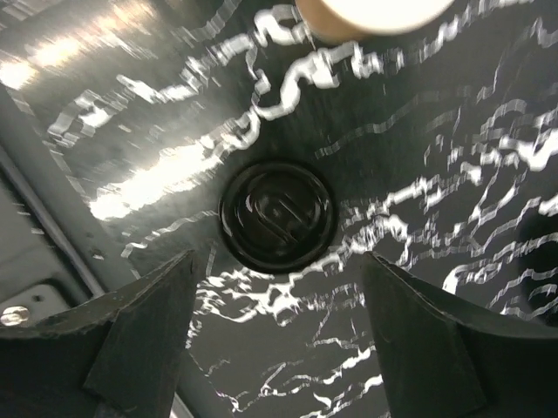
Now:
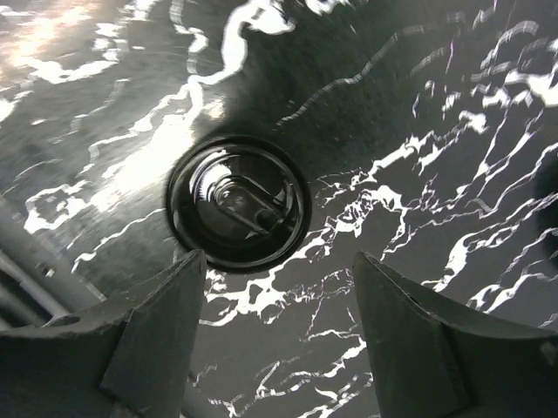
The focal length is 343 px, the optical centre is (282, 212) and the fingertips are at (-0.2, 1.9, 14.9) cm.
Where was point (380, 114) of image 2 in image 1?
[398, 158]
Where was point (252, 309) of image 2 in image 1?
[269, 310]
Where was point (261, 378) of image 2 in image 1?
[267, 377]
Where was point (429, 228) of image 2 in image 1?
[428, 259]
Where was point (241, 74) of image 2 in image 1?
[293, 113]
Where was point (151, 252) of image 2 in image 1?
[193, 248]
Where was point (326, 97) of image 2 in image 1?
[357, 139]
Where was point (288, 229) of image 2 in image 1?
[313, 241]
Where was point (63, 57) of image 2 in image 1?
[156, 82]
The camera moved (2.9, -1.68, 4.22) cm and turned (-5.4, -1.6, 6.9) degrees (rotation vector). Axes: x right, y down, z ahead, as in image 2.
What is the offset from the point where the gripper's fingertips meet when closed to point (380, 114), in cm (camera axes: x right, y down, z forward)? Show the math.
In image 1: (398, 158)
Lens distortion: small
Corrected for the turn = (398, 158) rotated by (5.4, 1.6, -6.9) degrees = (402, 109)
Parallax in x = 402 - 380 = 22 px
Pixels from centre = 402 - 282 = 120 px
Depth = (focal length * move right - pixels from centre * move ahead) / parallax = (343 * 2.9 - 120 * 4.22) / 22 = (994.7 - 506.4) / 22 = 488.3 / 22 = 22.2 cm
Right of the camera = (x - centre x) * depth / focal length = (380 - 282) * 22.2 / 343 = 6.3 cm
Down from the camera = (y - centre y) * depth / focal length = (114 - 212) * 22.2 / 343 = -6.3 cm
Offset = (right, down, depth) - fingertips = (6.3, -6.3, 22.2) - (-0.2, 1.9, 14.9) = (6.5, -8.2, 7.3) cm
Between the fingers? no
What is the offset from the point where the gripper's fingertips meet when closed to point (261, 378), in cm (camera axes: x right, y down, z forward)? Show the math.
In image 1: (267, 377)
Lens distortion: small
Corrected for the turn = (267, 377) rotated by (5.4, 1.6, -6.9) degrees = (294, 339)
Parallax in y = 339 - 378 = -39 px
Pixels from centre = 339 - 212 = 127 px
Depth = (focal length * move down - pixels from centre * move ahead) / parallax = (343 * (-1.68) - 127 * 4.22) / (-39) = (-576.24 - 535.94) / (-39) = -1112.18 / (-39) = 28.5 cm
Right of the camera = (x - centre x) * depth / focal length = (261 - 282) * 28.5 / 343 = -1.7 cm
Down from the camera = (y - centre y) * depth / focal length = (378 - 212) * 28.5 / 343 = 13.8 cm
Offset = (right, down, depth) - fingertips = (-1.7, 13.8, 28.5) - (-0.2, 1.9, 14.9) = (-1.5, 11.9, 13.6) cm
Between the fingers? no
